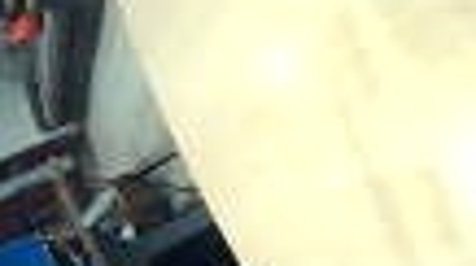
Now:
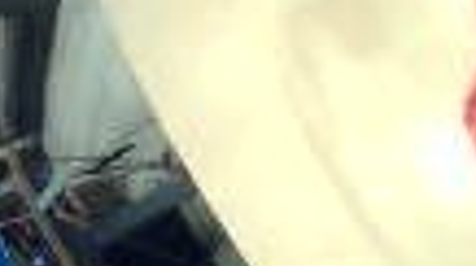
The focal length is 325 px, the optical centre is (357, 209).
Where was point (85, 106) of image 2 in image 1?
[130, 107]
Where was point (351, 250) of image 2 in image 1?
out of view
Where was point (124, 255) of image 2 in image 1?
[161, 253]
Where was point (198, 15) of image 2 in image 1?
[254, 141]
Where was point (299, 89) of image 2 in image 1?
[361, 252]
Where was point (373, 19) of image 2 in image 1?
[447, 221]
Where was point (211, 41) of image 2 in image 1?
[269, 173]
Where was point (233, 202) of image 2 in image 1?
out of view
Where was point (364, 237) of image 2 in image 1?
out of view
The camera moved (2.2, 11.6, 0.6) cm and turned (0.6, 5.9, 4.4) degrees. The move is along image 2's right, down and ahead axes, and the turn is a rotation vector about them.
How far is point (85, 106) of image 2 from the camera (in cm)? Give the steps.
Match in image 1: (130, 107)
Lens distortion: too large to triangulate
Depth ≈ 193.0 cm
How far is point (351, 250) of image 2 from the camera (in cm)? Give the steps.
Match in image 1: out of view, so can't triangulate
Depth ≈ 26.0 cm
